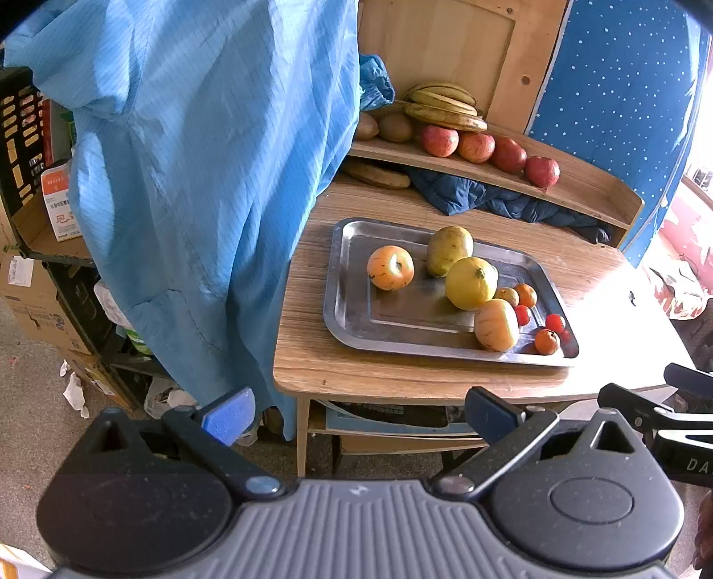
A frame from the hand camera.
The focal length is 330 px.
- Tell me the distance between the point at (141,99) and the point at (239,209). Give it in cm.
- 14.2 cm.
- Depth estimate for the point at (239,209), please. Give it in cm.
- 28.2 cm.
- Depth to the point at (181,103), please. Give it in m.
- 0.212 m.
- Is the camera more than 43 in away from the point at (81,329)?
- No.
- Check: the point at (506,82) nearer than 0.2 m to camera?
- No.
